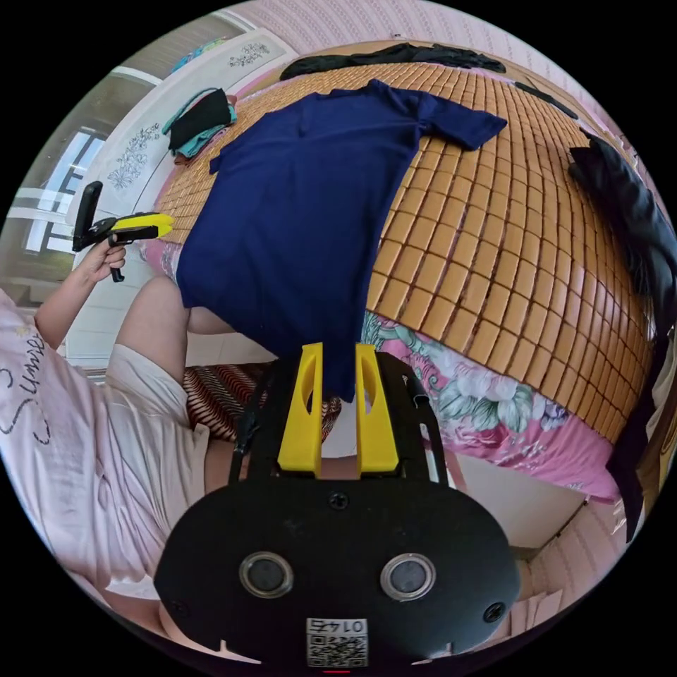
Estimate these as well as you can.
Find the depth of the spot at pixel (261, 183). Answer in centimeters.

about 24.6 cm

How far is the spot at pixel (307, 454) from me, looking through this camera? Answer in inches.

about 2.4 in

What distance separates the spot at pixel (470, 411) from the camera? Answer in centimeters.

about 15.3 cm

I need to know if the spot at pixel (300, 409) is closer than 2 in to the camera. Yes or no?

no

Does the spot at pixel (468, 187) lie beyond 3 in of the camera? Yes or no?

yes

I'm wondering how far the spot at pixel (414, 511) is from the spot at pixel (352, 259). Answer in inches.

about 7.8 in

